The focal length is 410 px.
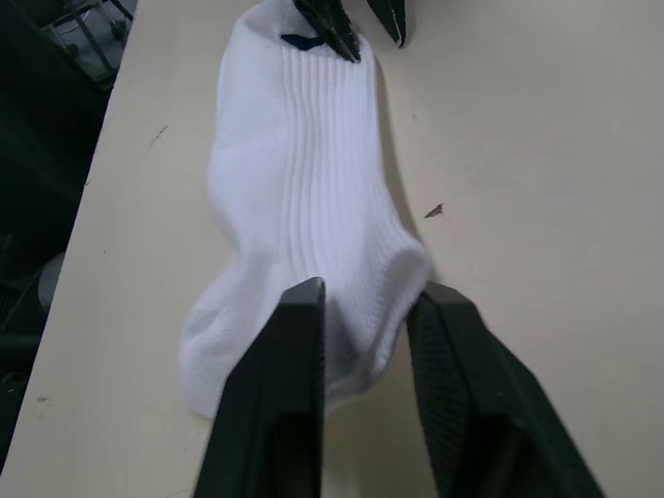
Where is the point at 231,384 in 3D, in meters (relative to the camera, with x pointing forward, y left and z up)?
(0.066, 0.016, -0.022)

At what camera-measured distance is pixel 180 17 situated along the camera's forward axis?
0.966 ft

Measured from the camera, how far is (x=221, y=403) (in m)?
0.063

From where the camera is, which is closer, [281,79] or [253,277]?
[253,277]

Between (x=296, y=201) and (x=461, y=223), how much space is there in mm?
58

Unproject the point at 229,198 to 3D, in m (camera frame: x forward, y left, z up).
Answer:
(0.153, 0.038, 0.018)

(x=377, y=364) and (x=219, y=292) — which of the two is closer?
(x=377, y=364)

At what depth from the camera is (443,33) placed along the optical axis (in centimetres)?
19.4

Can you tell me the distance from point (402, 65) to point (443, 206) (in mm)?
87

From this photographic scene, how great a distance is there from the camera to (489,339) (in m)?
0.068

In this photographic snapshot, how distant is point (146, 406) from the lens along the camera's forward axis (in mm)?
142

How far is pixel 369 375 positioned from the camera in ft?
0.275

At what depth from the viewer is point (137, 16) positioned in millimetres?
308

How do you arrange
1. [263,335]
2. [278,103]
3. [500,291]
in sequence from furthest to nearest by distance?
[278,103], [500,291], [263,335]

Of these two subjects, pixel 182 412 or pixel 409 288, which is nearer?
pixel 409 288

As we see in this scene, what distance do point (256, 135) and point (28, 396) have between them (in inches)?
5.44

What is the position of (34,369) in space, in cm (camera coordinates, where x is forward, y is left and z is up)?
(16.4, 12.2, -5.0)

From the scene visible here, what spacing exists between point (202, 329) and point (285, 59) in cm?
12.9

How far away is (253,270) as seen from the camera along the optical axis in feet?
0.422

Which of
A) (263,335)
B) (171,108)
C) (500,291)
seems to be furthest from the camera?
(171,108)

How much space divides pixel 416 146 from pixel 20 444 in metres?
0.187

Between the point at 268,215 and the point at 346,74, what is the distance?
7.7cm

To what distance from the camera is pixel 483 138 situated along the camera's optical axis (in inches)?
6.10
